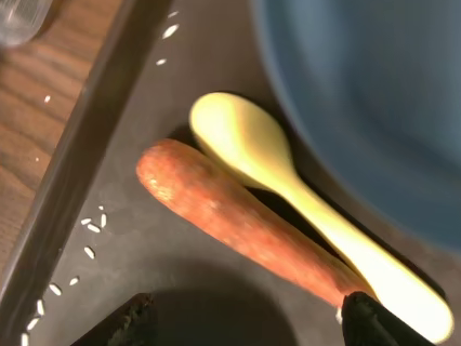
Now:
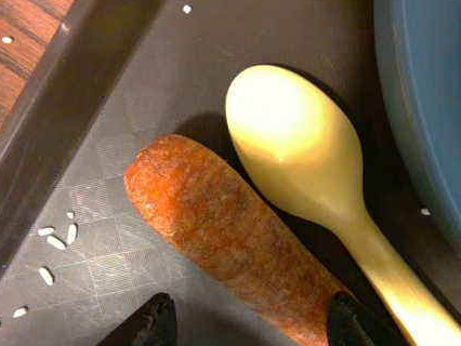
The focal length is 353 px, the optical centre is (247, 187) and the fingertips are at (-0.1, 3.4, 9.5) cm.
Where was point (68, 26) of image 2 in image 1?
[88, 88]
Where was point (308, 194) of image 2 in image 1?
[255, 168]
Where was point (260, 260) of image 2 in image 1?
[227, 206]
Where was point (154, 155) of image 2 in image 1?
[153, 149]
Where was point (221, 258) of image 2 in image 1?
[202, 208]
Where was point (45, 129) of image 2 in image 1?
[80, 153]
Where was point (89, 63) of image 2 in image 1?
[104, 107]
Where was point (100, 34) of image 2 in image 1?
[108, 87]
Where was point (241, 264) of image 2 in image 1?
[216, 210]
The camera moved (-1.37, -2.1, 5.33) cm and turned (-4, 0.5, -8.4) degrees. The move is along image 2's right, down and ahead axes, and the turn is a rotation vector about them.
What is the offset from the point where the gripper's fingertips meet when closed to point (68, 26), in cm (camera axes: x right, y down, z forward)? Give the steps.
Same point in image 1: (88, 88)
Lens distortion: small
Corrected for the turn = (88, 88) rotated by (4, -0.5, 8.4) degrees = (99, 37)
Disparity in x = 99 − 68 = 31 px
Pixels from centre = 99 − 247 = -148 px
Depth = (focal length × move right − pixels from centre × move ahead) ÷ disparity = (353 × (-1.37) − (-148) × 5.33) ÷ 31 = (-483.61 − (-788.84)) ÷ 31 = 305.23 ÷ 31 = 9.8 cm
Right of the camera = (x − centre x) × depth ÷ focal length = (68 − 247) × 9.8 ÷ 353 = -5.0 cm
Down from the camera = (y − centre y) × depth ÷ focal length = (26 − 187) × 9.8 ÷ 353 = -4.5 cm
From the fingertips = (right, down, depth) − fingertips = (-5.0, -4.5, 9.8) − (-0.1, 3.4, 9.5) = (-4.9, -7.9, 0.3) cm
Would the fingertips close on that exact spot? no
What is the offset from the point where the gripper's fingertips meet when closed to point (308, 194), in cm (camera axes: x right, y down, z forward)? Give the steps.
Same point in image 1: (255, 168)
Lens distortion: small
Corrected for the turn = (255, 168) rotated by (4, -0.5, 8.4) degrees = (256, 144)
Disparity in x = 256 − 308 = -52 px
Pixels from centre = 256 − 247 = 9 px
Depth = (focal length × move right − pixels from centre × move ahead) ÷ disparity = (353 × (-1.37) − 9 × 5.33) ÷ (-52) = (-483.61 − 47.97) ÷ (-52) = -531.58 ÷ (-52) = 10.2 cm
Right of the camera = (x − centre x) × depth ÷ focal length = (308 − 247) × 10.2 ÷ 353 = 1.8 cm
Down from the camera = (y − centre y) × depth ÷ focal length = (194 − 187) × 10.2 ÷ 353 = 0.2 cm
From the fingertips = (right, down, depth) − fingertips = (1.8, 0.2, 10.2) − (-0.1, 3.4, 9.5) = (1.9, -3.2, 0.7) cm
Would the fingertips close on that exact spot? no
